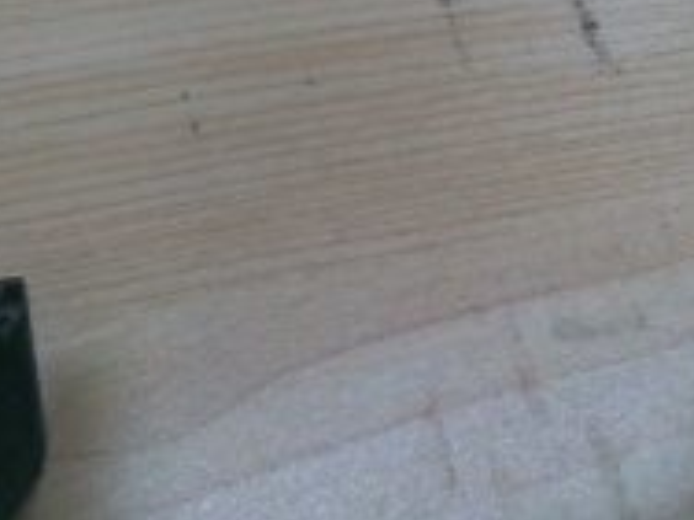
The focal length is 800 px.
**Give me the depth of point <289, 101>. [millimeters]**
120 mm

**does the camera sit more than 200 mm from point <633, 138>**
nope

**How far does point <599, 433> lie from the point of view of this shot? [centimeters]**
10 cm

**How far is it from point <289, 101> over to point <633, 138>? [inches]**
2 in

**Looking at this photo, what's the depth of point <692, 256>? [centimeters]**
11 cm

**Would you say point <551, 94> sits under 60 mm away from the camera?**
nope

